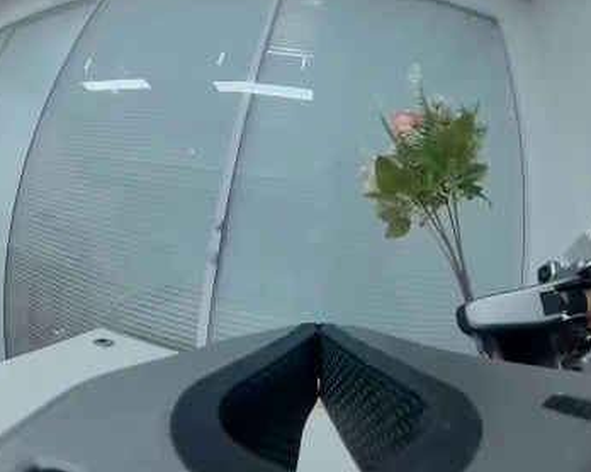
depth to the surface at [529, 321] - 147 mm.
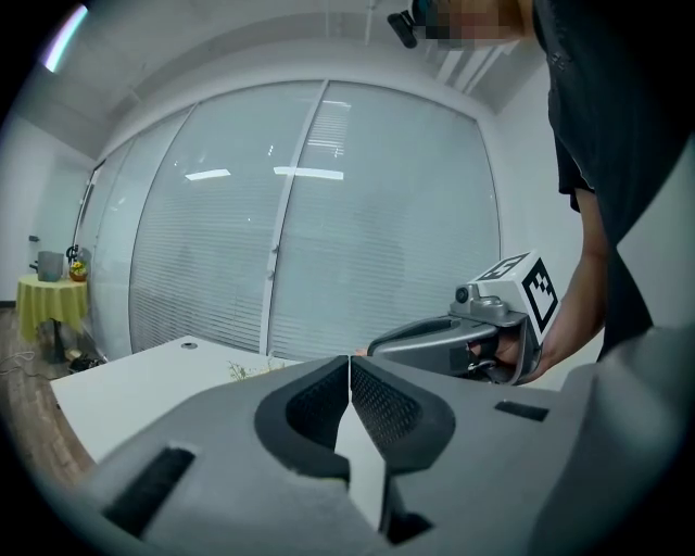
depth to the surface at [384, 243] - 636 mm.
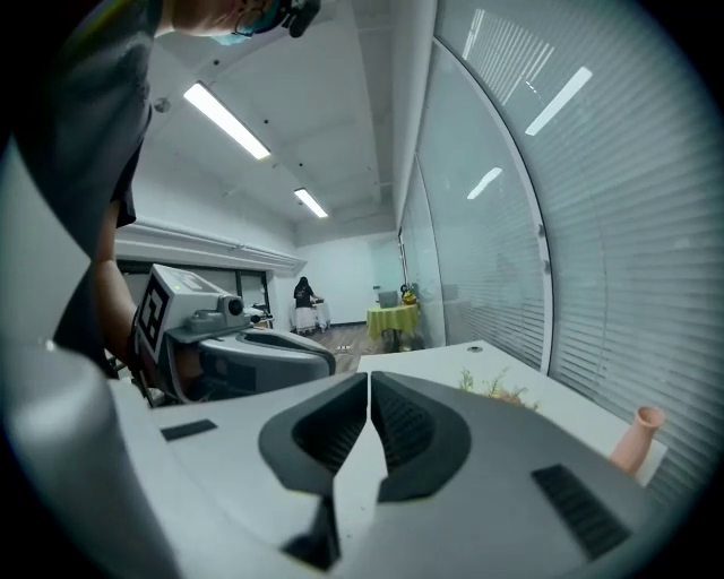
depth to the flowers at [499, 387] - 367 mm.
